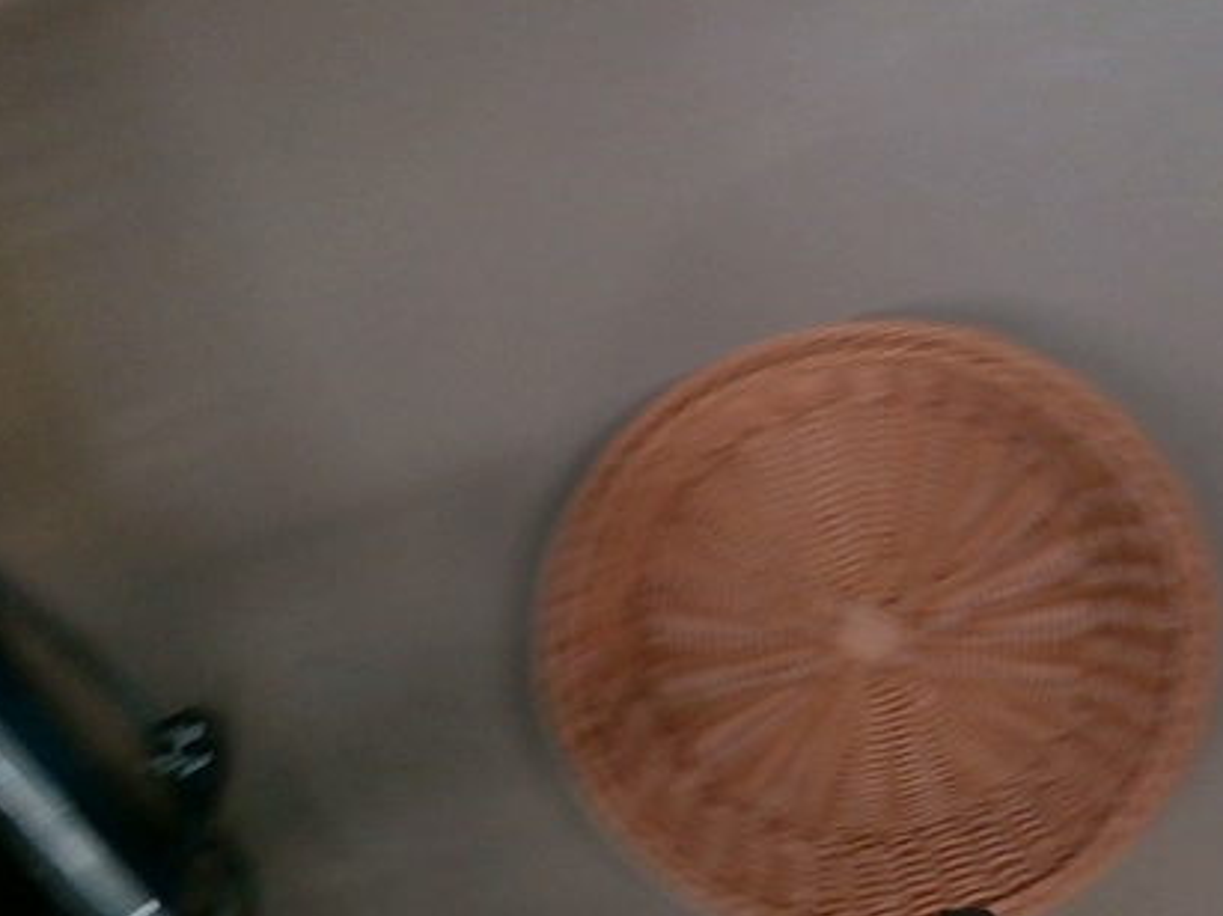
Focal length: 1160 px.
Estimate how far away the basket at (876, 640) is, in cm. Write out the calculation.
Actual size ≈ 29.3 cm
Edges: (555, 727), (1201, 540)
Size in pixels = √((1201 - 555)² + (727 - 540)²) = 673 px
Distance = focal length · actual size / size in pixels = 1160 · 29.3 / 673 = 50.5 cm
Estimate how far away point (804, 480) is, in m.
0.53
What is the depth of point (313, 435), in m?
0.54
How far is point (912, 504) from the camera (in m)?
0.53
